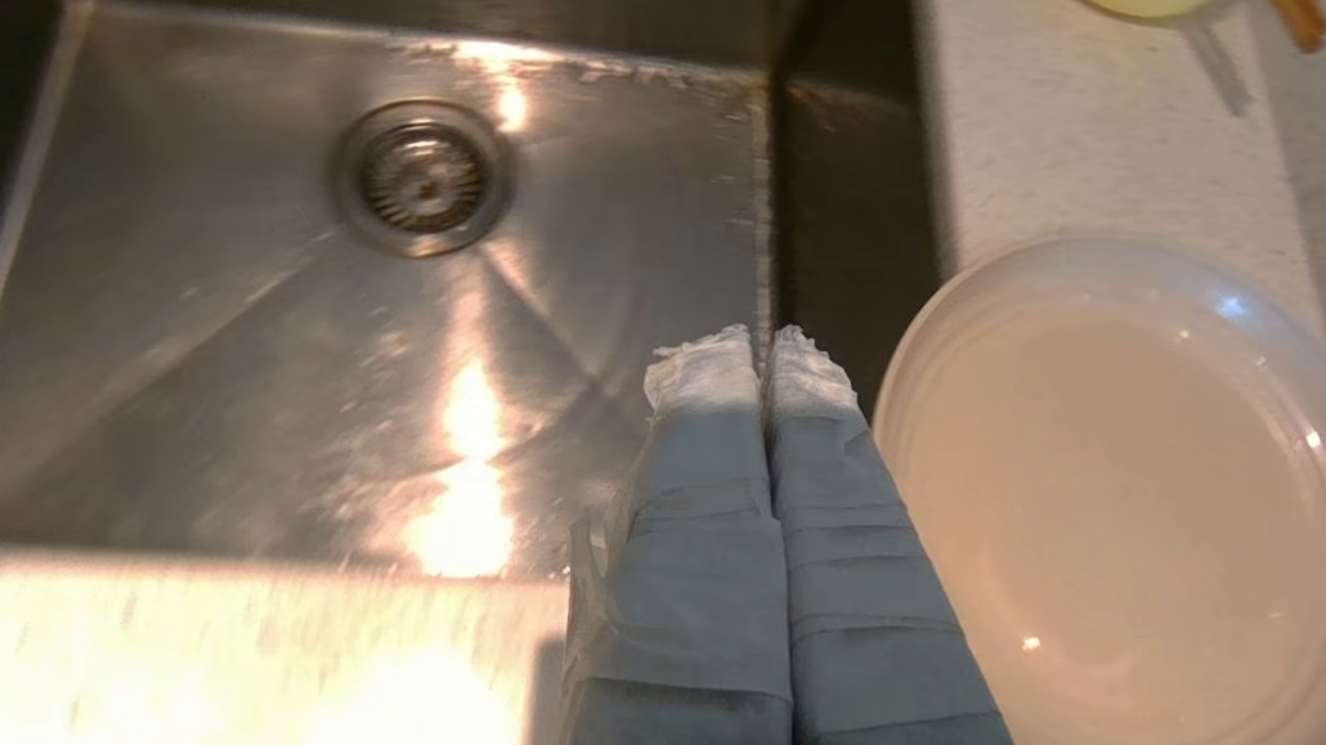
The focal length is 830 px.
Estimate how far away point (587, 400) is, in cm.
51.5
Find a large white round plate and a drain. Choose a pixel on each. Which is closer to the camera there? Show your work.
Large white round plate: at (1136, 439), depth ≈ 30.8 cm
Drain: at (420, 166), depth ≈ 54.9 cm
Comparison: 30.8 < 54.9
Answer: large white round plate
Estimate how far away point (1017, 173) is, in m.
0.34
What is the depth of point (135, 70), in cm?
53.8
